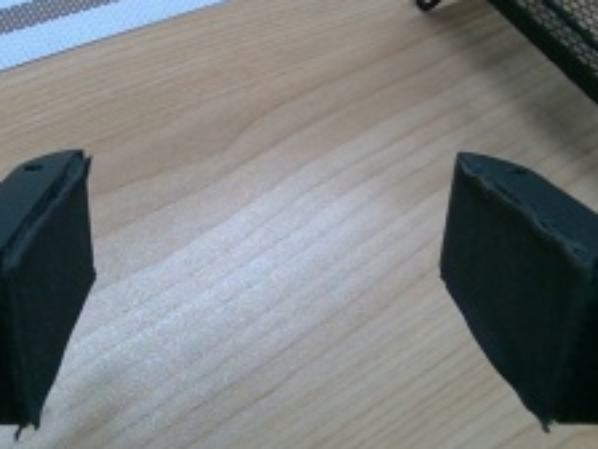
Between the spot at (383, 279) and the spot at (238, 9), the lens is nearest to the spot at (383, 279).
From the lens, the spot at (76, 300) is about 9.5 centimeters away.
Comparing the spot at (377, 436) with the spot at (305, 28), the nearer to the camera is the spot at (377, 436).
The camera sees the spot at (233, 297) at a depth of 15.6 centimeters.
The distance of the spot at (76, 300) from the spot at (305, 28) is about 15.1 centimeters.
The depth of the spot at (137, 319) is 14.7 centimeters.
